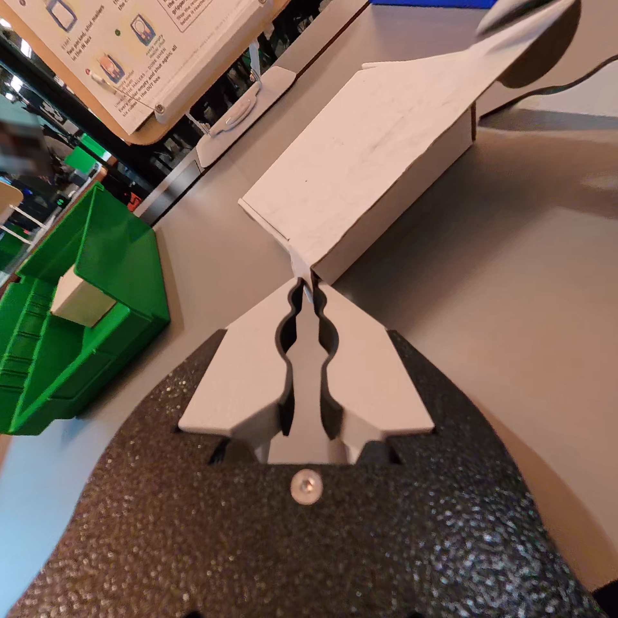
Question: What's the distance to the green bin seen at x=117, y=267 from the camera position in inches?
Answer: 11 in.

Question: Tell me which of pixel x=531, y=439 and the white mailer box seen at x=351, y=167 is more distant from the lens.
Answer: The white mailer box seen at x=351, y=167.

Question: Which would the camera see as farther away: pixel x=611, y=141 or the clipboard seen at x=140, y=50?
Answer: The clipboard seen at x=140, y=50.

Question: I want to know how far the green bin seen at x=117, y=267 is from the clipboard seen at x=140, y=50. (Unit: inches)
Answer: 12 in.

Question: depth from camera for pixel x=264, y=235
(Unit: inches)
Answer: 11 in.

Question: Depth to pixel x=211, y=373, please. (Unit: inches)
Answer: 3 in.

